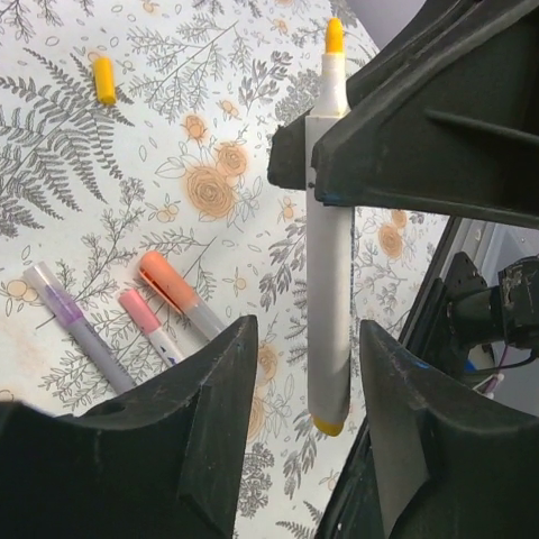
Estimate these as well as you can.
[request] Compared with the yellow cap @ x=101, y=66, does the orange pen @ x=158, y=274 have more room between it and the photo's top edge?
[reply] yes
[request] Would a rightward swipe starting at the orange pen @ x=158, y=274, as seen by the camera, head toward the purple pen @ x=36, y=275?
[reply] no
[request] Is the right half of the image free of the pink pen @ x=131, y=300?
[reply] yes
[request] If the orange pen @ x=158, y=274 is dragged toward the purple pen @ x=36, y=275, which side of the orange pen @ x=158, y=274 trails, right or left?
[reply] right
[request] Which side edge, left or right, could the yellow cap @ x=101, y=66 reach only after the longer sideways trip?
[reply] right
